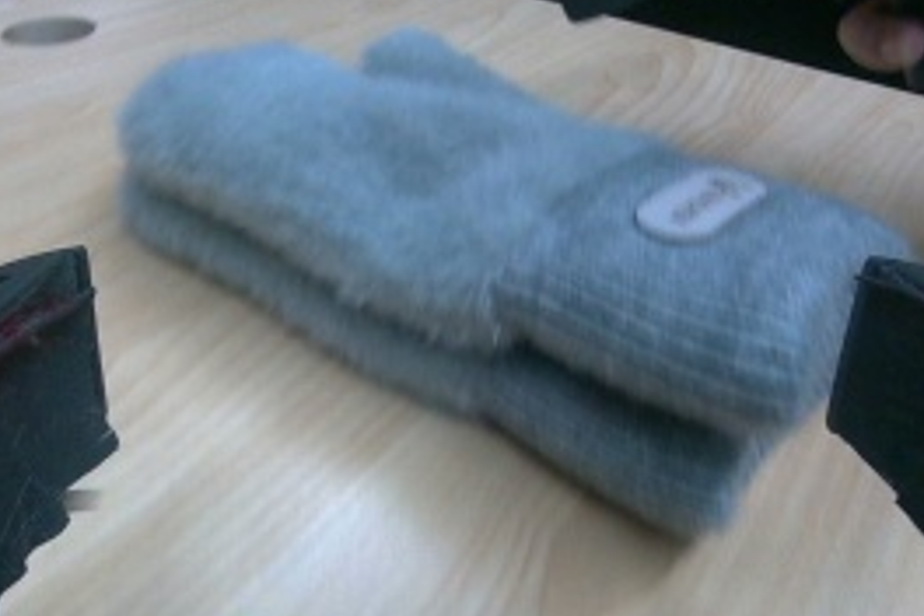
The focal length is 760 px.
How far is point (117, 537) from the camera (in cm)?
16.5
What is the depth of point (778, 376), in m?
0.14
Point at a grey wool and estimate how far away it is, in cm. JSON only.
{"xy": [582, 281], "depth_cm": 15.6}
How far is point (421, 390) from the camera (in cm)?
19.9
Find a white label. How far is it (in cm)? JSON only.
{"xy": [701, 201], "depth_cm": 16.4}
